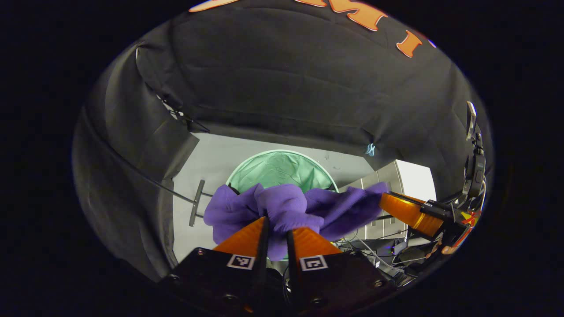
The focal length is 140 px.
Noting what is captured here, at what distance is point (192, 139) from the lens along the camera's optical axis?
0.821 metres

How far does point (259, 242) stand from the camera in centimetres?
9.0

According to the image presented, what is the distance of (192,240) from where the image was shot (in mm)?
566

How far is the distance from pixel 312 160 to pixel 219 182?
1.930 feet

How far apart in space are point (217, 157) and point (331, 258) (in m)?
0.898

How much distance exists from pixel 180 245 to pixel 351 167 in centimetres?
142.6

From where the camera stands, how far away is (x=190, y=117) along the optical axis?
2.204 ft

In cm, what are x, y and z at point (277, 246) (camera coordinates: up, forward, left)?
(-10.5, 12.4, 0.5)

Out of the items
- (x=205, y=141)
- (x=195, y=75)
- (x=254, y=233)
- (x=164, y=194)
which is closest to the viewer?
(x=254, y=233)

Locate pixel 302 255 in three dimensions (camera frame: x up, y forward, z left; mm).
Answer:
(-75, 76, -14)

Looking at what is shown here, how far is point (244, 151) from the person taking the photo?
907 mm

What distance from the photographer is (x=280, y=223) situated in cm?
12.5

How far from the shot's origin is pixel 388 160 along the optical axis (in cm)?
103.3

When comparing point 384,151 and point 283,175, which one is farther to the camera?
point 384,151

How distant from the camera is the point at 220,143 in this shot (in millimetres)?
887

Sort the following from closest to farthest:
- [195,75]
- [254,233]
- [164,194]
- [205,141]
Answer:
[254,233]
[195,75]
[164,194]
[205,141]

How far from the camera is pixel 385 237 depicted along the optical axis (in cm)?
36.7

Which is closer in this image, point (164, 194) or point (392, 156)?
point (164, 194)

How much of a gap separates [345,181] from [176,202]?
1186 mm

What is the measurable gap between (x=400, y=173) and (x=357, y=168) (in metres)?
0.720

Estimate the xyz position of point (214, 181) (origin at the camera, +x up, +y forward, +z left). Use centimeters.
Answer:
(-14.8, 77.2, 40.7)

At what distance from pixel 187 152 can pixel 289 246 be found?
3.192 feet
